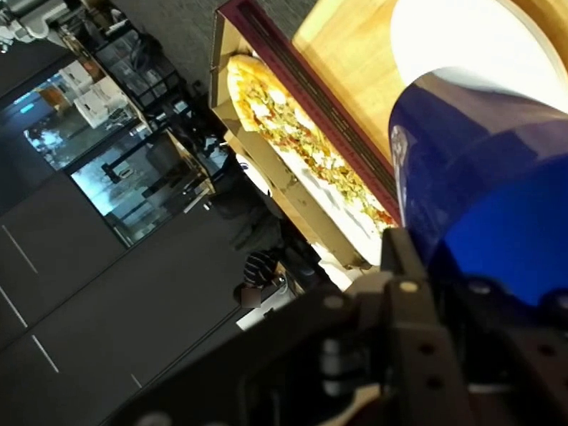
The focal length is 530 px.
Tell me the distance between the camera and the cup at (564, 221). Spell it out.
Eighteen centimetres.
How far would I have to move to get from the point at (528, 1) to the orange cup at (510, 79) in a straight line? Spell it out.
Not visible.
